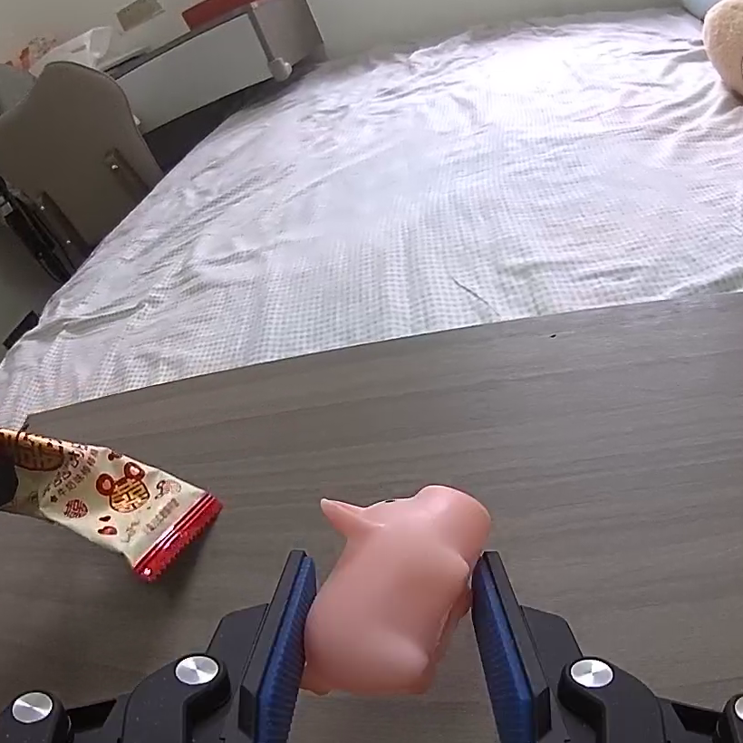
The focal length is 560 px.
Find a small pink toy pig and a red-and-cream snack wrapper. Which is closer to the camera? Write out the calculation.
Small pink toy pig: at (390, 603), depth: about 10.0 cm
Red-and-cream snack wrapper: at (133, 509), depth: about 18.7 cm
Depths: 10.0 < 18.7
Answer: small pink toy pig
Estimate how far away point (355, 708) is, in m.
0.140
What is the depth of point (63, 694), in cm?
16.7
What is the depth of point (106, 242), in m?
0.854
